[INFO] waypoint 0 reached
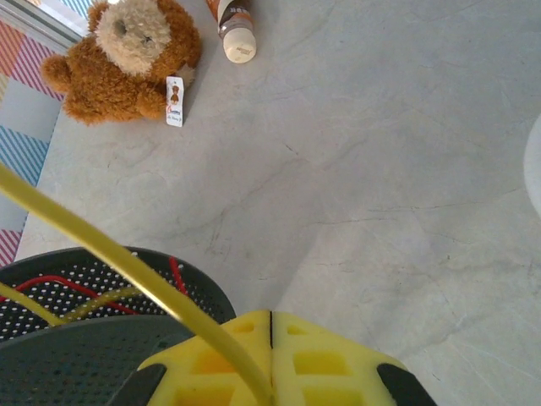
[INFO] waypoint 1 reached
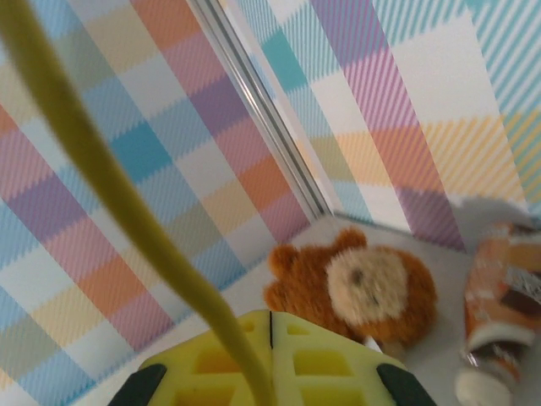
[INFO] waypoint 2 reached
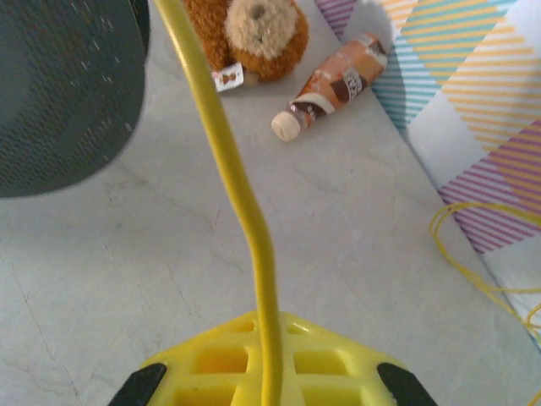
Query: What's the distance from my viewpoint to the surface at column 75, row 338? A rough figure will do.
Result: 29 centimeters.
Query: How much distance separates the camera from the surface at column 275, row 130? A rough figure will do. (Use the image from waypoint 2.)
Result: 39 centimeters.
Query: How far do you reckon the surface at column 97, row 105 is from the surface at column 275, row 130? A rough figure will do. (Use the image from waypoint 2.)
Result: 24 centimeters.
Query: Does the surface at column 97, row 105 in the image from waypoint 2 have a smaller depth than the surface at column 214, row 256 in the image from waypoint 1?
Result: Yes.
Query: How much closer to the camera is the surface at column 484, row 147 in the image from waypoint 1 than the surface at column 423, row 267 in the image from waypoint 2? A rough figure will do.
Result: 5 centimeters.
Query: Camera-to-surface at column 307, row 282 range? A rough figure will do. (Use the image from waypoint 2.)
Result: 34 centimeters.
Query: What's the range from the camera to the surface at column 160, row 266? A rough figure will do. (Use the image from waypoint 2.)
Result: 33 centimeters.
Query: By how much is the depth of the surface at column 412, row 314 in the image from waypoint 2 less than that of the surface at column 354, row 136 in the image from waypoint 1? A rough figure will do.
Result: 13 centimeters.
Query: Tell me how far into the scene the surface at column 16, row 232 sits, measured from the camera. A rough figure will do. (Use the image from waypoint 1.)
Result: 54 centimeters.
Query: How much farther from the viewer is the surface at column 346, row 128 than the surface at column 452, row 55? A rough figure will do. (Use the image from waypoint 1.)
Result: 20 centimeters.
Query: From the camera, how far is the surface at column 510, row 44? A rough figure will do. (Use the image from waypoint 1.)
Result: 24 centimeters.
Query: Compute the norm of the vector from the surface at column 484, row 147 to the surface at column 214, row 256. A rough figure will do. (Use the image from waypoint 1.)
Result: 50 centimeters.
